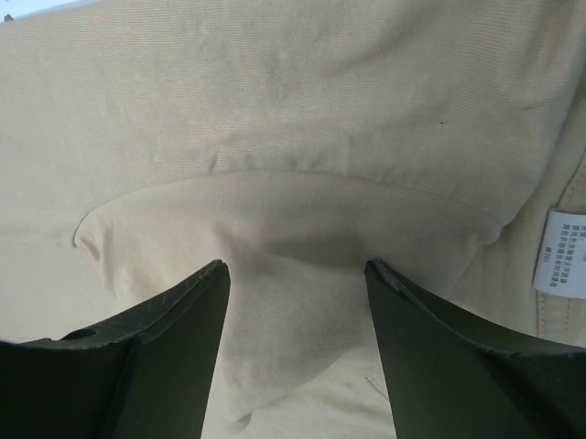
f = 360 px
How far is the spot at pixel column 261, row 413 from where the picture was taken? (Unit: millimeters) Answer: 214mm from the camera.
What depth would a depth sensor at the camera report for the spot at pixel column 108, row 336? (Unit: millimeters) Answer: Approximately 72mm.
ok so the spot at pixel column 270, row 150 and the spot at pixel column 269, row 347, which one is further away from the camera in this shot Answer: The spot at pixel column 269, row 347 is farther.
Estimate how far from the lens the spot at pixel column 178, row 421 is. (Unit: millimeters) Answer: That's 90mm.
